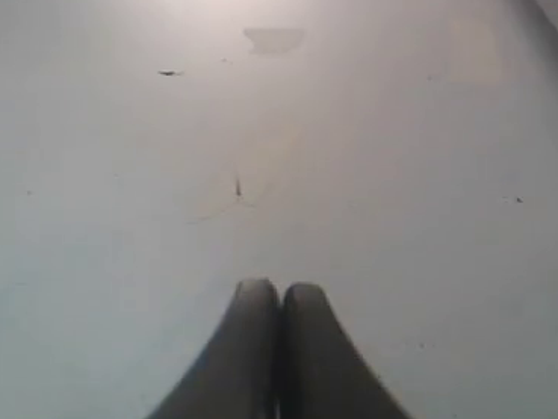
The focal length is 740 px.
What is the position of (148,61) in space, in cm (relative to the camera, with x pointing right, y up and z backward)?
(-6.5, 7.3, -36.5)

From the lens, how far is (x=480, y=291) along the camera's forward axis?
267 millimetres

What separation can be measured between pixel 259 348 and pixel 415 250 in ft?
0.624

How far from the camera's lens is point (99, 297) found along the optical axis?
276mm

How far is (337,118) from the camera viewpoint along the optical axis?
32.7cm

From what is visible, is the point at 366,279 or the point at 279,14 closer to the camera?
the point at 366,279

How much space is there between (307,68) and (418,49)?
0.054 meters

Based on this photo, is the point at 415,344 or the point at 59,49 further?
the point at 59,49

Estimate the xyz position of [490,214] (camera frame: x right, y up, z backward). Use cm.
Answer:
(8.1, -0.2, -28.7)

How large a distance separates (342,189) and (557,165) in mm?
87

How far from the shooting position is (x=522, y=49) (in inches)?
13.64

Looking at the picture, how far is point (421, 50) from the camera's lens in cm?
35.3

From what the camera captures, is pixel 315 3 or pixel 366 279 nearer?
pixel 366 279

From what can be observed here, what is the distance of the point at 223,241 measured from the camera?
288 millimetres

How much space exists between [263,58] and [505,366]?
0.185m

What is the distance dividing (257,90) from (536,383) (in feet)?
0.575

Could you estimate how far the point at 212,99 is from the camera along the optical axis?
0.342m

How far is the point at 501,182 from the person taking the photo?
297mm

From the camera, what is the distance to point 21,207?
12.16 inches

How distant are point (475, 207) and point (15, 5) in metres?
0.276

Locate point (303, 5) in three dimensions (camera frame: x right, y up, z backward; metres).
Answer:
(0.013, 0.108, -0.386)
